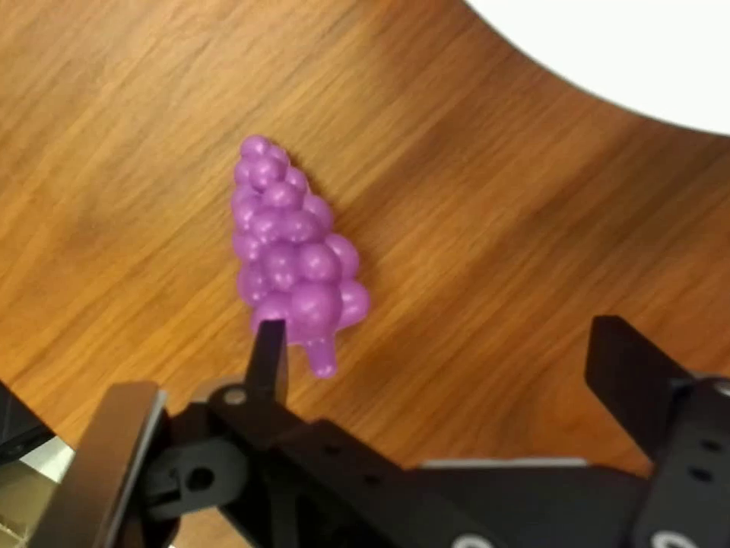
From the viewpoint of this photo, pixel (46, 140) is 201 millimeters away.
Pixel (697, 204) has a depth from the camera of 195 millimeters.
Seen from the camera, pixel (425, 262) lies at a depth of 203 millimeters.
